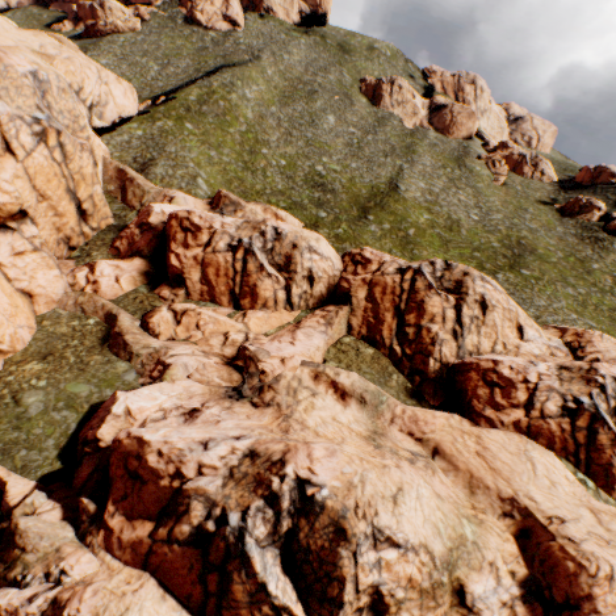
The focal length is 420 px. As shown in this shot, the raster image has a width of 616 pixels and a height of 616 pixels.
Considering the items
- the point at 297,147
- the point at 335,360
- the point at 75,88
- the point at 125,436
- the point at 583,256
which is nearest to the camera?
the point at 125,436

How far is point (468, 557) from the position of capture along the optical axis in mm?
19875

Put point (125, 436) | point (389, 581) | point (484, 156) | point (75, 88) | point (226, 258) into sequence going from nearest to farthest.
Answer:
point (389, 581), point (125, 436), point (226, 258), point (75, 88), point (484, 156)

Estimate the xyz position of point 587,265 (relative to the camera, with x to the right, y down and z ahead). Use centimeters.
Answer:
(3733, -533, 5740)

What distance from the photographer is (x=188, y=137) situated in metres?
61.5

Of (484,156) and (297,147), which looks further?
(484,156)

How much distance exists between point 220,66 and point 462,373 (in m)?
74.5

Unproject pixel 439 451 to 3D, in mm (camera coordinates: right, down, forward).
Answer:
(8739, 9597, 27285)

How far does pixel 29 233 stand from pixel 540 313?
50.4 meters

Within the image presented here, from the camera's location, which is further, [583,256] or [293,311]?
[583,256]

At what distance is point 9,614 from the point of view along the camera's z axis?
15805mm

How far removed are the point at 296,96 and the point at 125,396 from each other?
72866 millimetres

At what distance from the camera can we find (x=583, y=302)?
49851 mm

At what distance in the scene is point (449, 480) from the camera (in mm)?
25701

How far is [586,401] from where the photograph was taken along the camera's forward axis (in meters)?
29.3

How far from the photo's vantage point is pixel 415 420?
29865 millimetres

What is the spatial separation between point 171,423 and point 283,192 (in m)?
43.6

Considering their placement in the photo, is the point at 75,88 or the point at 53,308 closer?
the point at 53,308

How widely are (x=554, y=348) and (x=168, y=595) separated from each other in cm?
3822

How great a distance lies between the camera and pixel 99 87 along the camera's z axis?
57849 millimetres

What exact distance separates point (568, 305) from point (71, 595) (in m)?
52.4

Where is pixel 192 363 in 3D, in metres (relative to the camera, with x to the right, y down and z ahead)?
(-8.57, 4.19, 30.78)

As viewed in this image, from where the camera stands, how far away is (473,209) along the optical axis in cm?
6762
